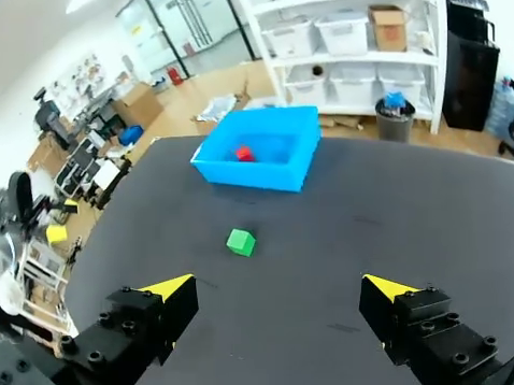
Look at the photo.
[request] How wide do my fingers need to spread to hold the green cube, in centimeters? Roughly is fine. Spell it out.
[reply] four centimetres
